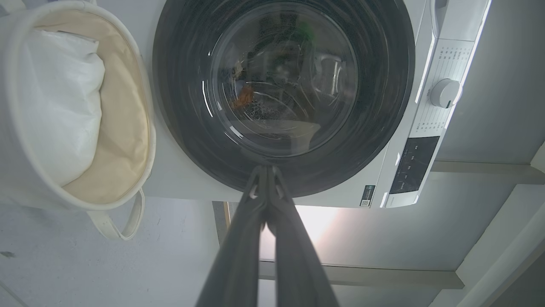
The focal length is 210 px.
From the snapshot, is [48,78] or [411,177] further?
[411,177]

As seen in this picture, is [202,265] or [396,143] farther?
[202,265]

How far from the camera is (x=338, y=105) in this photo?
17.35 inches

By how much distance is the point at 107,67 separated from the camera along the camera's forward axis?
15.97 inches

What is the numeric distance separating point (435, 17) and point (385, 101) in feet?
0.483

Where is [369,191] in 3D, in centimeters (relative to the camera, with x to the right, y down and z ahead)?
(23.3, 10.2, 49.4)

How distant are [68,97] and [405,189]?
2.368 ft

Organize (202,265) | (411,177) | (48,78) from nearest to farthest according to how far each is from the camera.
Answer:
(48,78)
(411,177)
(202,265)

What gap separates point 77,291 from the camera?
0.491 metres

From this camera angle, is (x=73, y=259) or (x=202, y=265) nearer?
(x=73, y=259)

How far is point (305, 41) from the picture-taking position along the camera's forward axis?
1.333 feet

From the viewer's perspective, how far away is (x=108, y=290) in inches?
23.24

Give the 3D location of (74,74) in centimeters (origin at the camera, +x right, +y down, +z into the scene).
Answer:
(-35.7, -13.5, 36.8)

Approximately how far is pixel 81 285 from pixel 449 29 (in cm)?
95.2

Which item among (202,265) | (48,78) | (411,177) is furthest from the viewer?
(202,265)

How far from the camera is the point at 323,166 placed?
457mm

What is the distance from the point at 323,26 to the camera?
1.265 feet

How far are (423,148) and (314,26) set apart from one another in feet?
1.094

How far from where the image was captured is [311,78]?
43.7cm

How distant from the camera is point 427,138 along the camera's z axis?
419mm

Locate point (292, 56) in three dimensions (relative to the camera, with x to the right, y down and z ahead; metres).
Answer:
(0.044, -0.187, 0.425)

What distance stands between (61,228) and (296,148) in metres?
0.560

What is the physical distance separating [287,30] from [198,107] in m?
0.234
